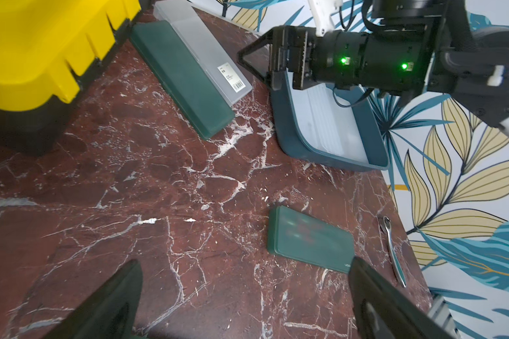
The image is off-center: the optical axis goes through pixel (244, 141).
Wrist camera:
[request] What is the position of the barcode label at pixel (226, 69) expressed in the camera frame? Axes: x right, y down, z forward. Answer in cm.
[reply] (-3.4, -12.8, 41.2)
